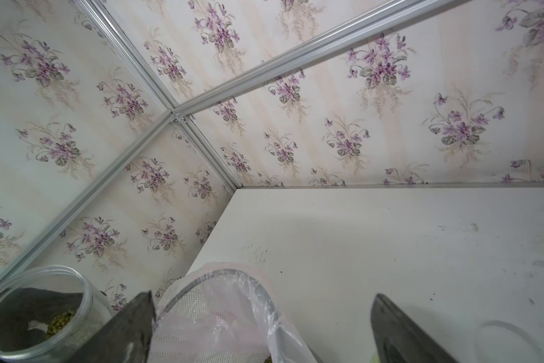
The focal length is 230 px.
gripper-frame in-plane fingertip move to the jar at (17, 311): Left by 201 mm, down by 91 mm.
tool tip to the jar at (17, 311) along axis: 59 mm.
